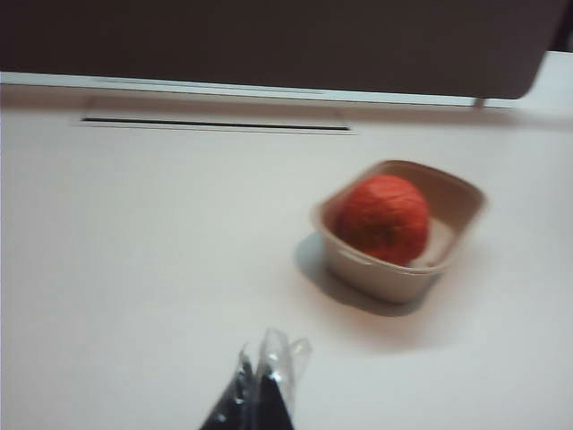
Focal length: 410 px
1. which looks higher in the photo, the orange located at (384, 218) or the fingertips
The orange located at (384, 218).
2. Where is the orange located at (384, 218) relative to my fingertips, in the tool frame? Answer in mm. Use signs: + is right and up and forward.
[77, -73, 208]
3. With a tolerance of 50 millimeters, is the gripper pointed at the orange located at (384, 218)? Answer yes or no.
No.
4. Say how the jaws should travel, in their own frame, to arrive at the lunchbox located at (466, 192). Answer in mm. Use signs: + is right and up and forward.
[176, -95, 301]
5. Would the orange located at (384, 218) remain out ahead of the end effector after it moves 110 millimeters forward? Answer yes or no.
Yes.
